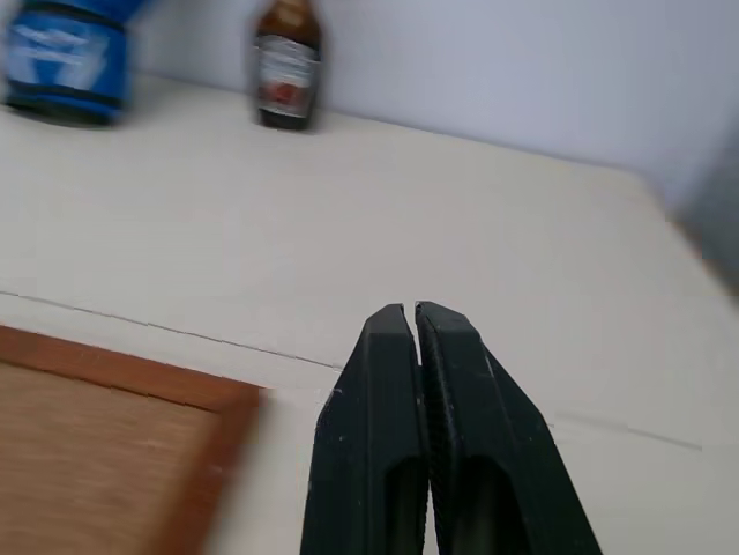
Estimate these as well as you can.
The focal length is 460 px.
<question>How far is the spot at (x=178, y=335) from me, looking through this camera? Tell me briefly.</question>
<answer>The estimated depth of the spot at (x=178, y=335) from the camera is 23.6 cm.</answer>
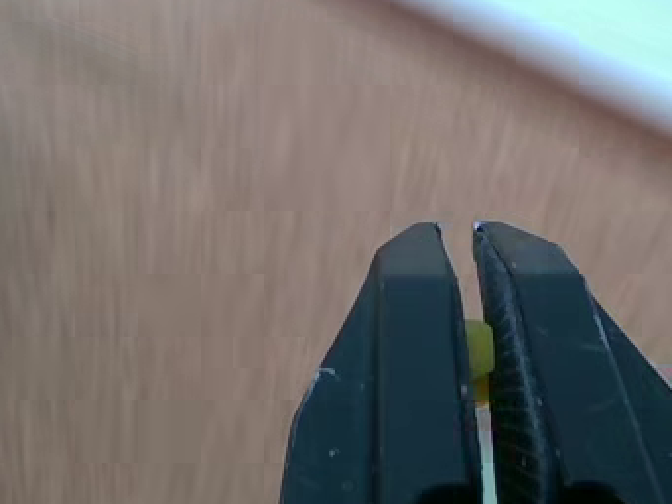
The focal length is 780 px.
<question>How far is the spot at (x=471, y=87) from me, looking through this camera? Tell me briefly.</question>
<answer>The estimated depth of the spot at (x=471, y=87) from the camera is 20.7 cm.</answer>
